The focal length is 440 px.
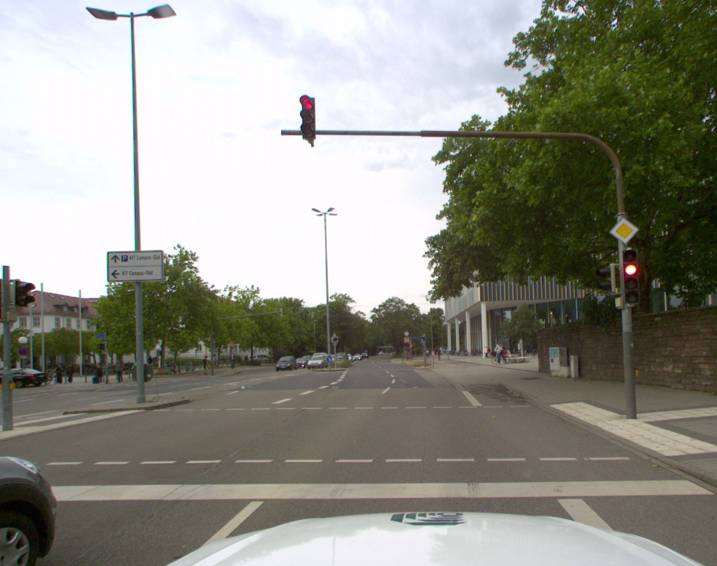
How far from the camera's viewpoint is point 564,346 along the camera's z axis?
1924cm

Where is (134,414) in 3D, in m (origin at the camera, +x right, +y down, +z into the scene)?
(-5.76, 3.43, 12.20)

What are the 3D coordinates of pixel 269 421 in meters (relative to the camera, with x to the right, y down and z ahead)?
(-1.93, 3.05, 9.94)

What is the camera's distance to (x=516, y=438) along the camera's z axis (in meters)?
6.79

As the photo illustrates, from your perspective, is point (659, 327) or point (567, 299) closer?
point (659, 327)

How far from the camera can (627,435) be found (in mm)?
6627

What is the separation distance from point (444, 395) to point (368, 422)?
5.88m

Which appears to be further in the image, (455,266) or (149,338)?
(149,338)

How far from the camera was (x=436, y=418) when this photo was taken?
30.6ft

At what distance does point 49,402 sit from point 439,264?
17543 mm

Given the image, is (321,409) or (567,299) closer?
(321,409)

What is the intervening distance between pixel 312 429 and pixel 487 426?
341cm

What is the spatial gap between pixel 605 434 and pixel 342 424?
5083 mm

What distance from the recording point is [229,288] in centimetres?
6091

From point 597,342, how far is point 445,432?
11718 millimetres

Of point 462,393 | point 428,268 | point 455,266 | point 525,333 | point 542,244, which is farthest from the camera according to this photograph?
point 525,333

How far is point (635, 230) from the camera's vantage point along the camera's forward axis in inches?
335

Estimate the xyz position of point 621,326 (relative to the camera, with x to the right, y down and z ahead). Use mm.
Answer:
(9362, 1442, 14500)

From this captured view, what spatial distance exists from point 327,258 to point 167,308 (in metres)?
16.5

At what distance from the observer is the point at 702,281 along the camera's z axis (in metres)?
12.8

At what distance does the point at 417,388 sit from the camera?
17.4m

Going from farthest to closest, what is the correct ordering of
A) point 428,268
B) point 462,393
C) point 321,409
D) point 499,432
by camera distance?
point 428,268 → point 462,393 → point 321,409 → point 499,432

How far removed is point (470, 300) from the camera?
2720 inches
